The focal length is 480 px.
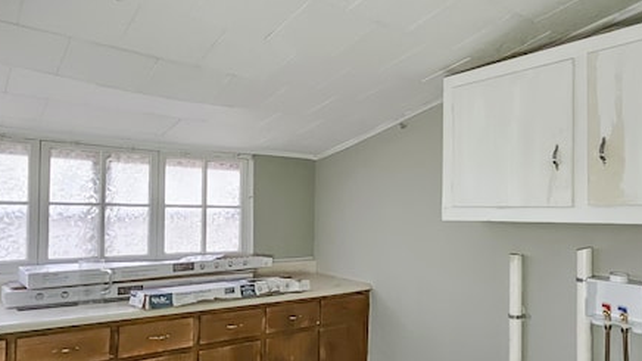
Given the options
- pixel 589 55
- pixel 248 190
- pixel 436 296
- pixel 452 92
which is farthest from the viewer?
pixel 248 190

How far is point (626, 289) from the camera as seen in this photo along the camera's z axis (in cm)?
201

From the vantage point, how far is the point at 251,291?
114 inches

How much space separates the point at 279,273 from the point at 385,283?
882 millimetres

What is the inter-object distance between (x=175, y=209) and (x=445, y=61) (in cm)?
206

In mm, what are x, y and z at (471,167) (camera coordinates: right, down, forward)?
(742, -63, 2348)

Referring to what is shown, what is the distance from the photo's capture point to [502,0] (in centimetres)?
193

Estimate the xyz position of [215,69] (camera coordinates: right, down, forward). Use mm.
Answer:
(-482, -504, 2241)

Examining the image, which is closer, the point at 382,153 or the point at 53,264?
the point at 53,264

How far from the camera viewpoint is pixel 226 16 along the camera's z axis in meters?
1.86

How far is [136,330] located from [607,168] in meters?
2.32

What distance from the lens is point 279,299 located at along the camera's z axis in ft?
9.74

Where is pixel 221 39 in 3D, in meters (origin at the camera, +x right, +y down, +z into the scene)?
(-0.41, -0.58, 2.00)

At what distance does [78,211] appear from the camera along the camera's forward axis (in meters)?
2.97

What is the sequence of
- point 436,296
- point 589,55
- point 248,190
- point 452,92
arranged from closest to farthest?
point 589,55, point 452,92, point 436,296, point 248,190

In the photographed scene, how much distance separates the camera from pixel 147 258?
323cm

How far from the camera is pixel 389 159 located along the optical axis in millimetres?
3302

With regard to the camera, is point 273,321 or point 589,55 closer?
point 589,55

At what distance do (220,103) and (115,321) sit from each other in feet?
4.08

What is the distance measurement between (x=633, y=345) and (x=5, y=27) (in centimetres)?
281

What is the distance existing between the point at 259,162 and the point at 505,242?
193cm

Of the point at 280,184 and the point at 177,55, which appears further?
the point at 280,184

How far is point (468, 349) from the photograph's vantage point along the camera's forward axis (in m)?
2.73
